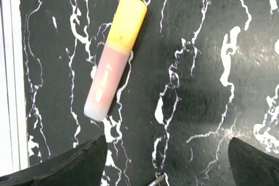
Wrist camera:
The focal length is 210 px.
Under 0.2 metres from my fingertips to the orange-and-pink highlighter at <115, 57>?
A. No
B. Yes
B
